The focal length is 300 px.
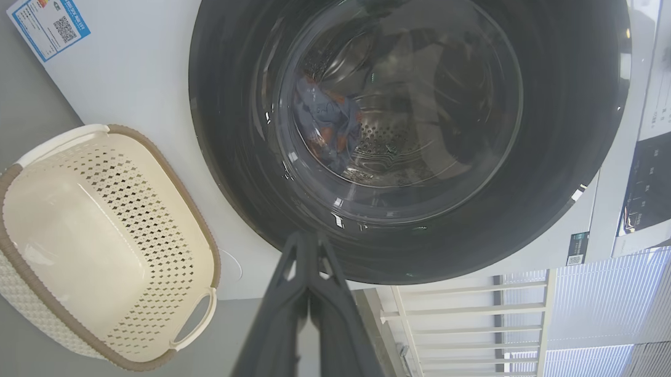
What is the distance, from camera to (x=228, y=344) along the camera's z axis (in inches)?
25.48

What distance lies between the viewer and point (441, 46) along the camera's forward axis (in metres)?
0.335

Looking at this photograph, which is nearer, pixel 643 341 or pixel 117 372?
pixel 117 372

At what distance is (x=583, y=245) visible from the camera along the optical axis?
0.432m

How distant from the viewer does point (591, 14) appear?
10.36 inches

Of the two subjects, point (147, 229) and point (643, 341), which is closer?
point (147, 229)

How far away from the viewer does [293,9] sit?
11.80 inches

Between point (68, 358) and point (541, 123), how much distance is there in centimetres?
63.2

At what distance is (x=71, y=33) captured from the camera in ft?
1.138

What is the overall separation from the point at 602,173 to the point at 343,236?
1.075ft

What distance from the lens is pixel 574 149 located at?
0.321 m

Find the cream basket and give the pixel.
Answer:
(15,240)

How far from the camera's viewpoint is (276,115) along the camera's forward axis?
384 mm

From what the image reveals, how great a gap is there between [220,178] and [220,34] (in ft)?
0.577

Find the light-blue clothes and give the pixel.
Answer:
(325,123)

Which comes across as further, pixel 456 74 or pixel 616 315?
pixel 616 315

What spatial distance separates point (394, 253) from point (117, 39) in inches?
17.94

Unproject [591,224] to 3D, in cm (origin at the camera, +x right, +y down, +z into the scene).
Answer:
(34.1, 4.8, 41.1)

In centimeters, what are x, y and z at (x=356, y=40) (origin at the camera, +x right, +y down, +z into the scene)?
(2.4, -17.2, 34.7)
